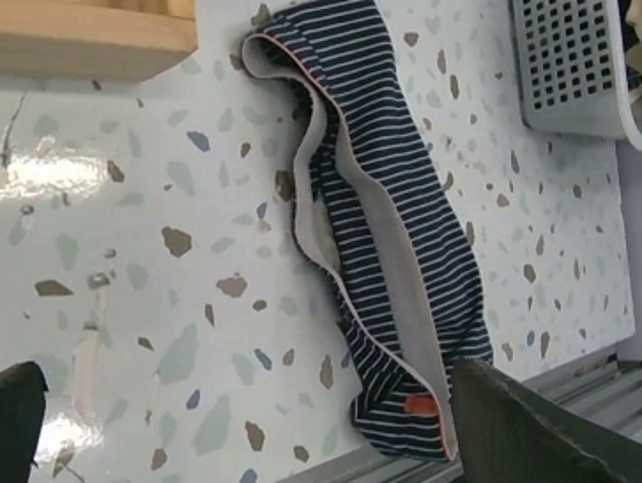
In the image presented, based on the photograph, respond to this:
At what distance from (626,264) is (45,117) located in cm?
67.1

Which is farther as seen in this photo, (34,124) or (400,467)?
(400,467)

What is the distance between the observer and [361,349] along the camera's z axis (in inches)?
17.03

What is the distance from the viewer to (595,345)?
712 mm

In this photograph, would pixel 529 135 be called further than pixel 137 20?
Yes

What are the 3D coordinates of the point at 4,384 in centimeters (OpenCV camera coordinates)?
(-5.8, 2.6, 12.2)

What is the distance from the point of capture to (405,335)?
443 mm

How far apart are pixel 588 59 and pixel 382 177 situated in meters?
0.239

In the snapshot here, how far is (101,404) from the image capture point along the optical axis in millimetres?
323

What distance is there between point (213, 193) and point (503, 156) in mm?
321

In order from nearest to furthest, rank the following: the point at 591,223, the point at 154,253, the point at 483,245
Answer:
the point at 154,253 < the point at 483,245 < the point at 591,223

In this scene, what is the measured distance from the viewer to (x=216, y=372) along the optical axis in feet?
1.224

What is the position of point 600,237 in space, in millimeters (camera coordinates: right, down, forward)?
(294, -4, 741)

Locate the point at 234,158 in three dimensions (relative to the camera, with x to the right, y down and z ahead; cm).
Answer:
(-5.0, -4.8, 39.5)

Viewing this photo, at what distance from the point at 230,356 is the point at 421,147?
0.710ft

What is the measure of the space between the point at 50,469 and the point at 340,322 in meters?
0.202

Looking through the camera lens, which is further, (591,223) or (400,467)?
(591,223)

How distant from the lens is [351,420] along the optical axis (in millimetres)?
445

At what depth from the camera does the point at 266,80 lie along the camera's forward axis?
419mm

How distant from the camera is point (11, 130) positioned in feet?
0.998

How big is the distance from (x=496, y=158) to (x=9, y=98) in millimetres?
417

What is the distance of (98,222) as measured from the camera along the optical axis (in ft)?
1.085

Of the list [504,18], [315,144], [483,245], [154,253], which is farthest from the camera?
[504,18]
